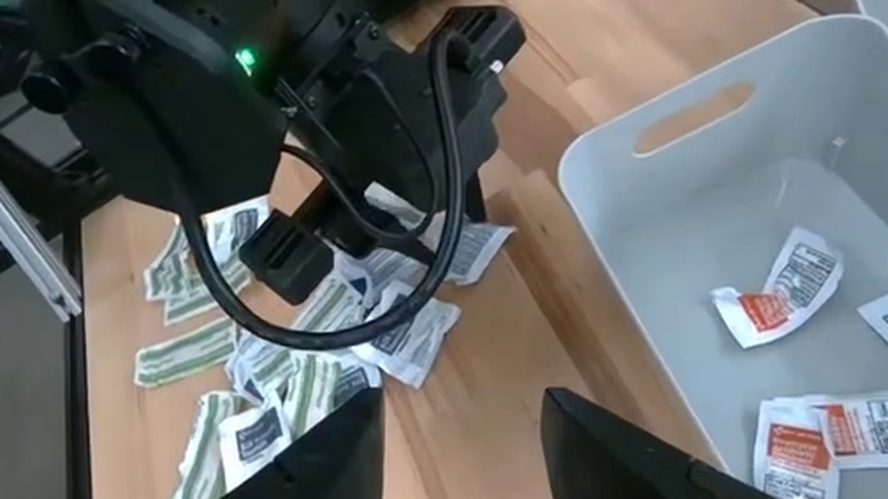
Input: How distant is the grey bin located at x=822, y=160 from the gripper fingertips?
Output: Around 27.0 cm
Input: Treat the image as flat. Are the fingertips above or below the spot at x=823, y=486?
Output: Above
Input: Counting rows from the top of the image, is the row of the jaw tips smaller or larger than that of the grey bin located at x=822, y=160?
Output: Larger
